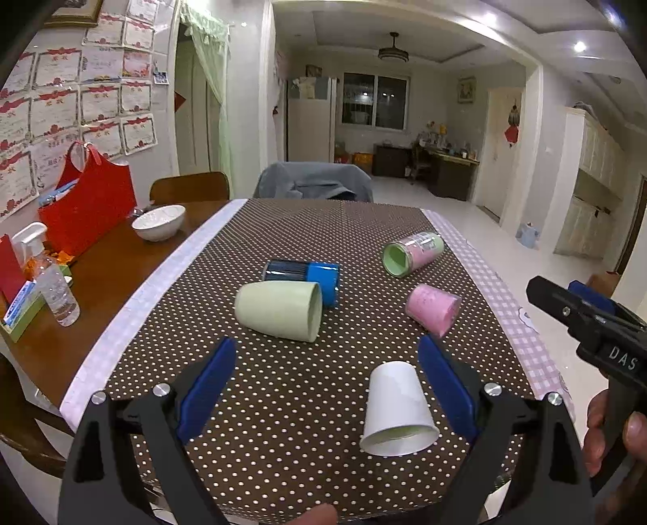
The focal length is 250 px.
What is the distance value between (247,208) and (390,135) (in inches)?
187.14

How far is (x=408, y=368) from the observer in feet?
0.771

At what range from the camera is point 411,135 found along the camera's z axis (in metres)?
4.386

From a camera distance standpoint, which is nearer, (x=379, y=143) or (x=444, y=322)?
(x=444, y=322)

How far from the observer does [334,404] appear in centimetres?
25.1

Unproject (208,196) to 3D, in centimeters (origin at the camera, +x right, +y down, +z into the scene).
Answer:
(-49.6, -31.8, 94.6)

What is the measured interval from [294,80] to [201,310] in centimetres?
388.9

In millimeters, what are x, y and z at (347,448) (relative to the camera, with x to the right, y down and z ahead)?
(23, 181, 206)

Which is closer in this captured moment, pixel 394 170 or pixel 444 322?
pixel 444 322

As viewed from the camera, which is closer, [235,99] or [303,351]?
[303,351]

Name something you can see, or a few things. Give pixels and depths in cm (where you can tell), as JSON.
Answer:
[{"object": "blue cup", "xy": [303, 277]}, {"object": "pale green cup", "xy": [281, 309], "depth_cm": 29.0}, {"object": "white bowl", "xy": [159, 222]}, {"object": "pink-and-green tumbler", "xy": [413, 254], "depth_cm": 43.4}, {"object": "spray bottle", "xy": [51, 279]}, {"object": "covered chair", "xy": [316, 184], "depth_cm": 102.6}]

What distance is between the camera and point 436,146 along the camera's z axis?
162.90 inches

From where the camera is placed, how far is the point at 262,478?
16.9cm

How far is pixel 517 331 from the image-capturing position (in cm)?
33.7

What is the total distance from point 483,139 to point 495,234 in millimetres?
1764

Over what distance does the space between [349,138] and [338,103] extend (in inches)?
30.49

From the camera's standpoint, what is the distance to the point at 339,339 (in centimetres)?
33.6

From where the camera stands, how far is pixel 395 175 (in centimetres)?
452.5
